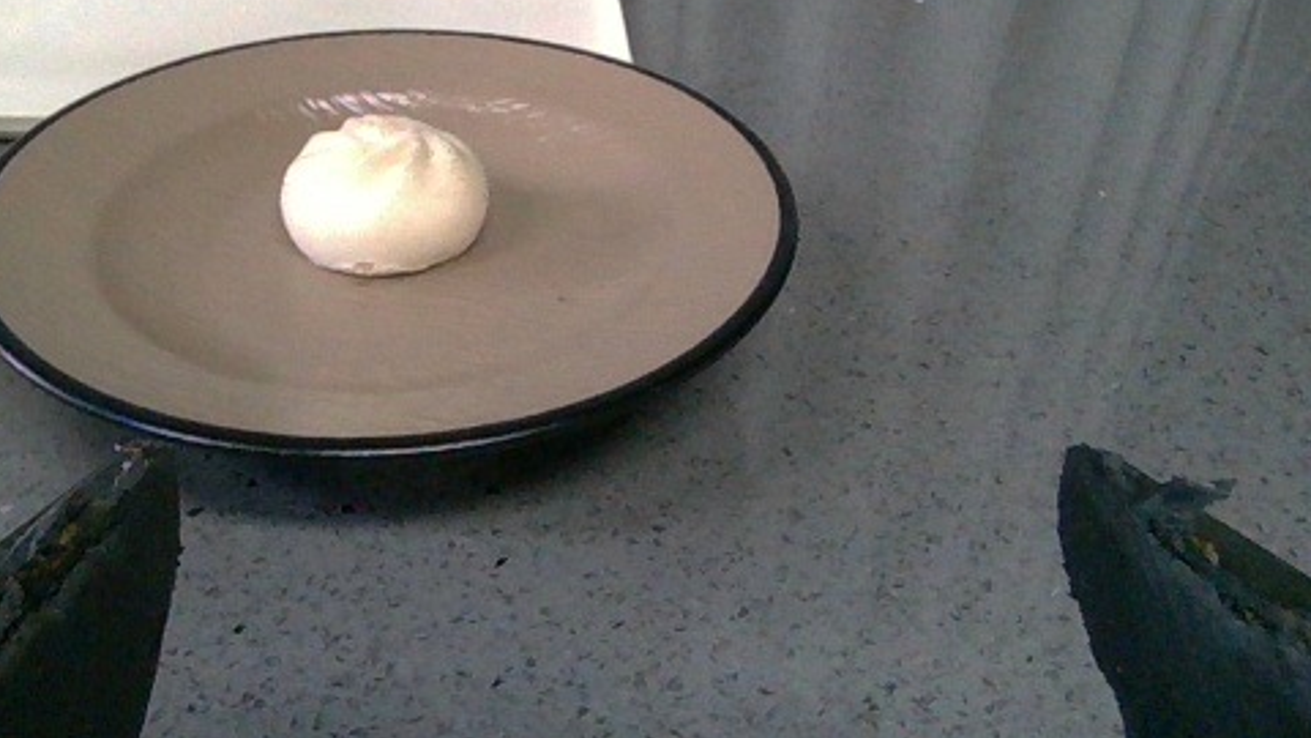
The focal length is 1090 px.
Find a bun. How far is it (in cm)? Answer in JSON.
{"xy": [383, 192], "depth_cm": 29.3}
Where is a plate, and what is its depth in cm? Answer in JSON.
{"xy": [615, 250], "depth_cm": 31.5}
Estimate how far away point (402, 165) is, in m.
0.30
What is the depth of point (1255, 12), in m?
0.59
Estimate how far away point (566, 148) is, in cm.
35.9
